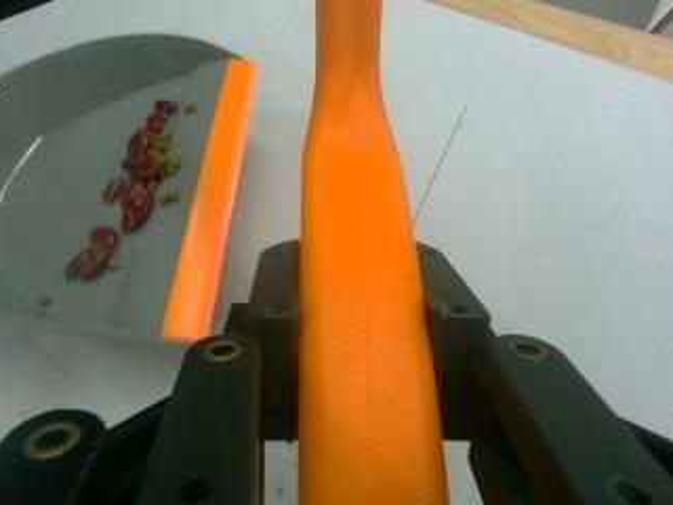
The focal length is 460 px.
- Is distance camera to the beans at pixel 129,194 smaller than 13 cm?
- No.
- Quick one: the dustpan at pixel 19,211 nearer the lens than the spot at pixel 348,369?
- No.
- Distance of the spot at pixel 66,266 from the lens?
- 22.6 cm.
- What is the depth separation between the spot at pixel 104,200 and the spot at pixel 409,146, the farther of the two?
- 3.8 cm.
- distance camera the spot at pixel 425,285
- 8.7 cm.
- The spot at pixel 350,171 and the spot at pixel 402,335: which of them is farther from the lens?
- The spot at pixel 350,171.
- What's the as-the-crow-flies distance from the beans at pixel 129,194 to the dustpan at pixel 19,211?
- 6.4 cm.
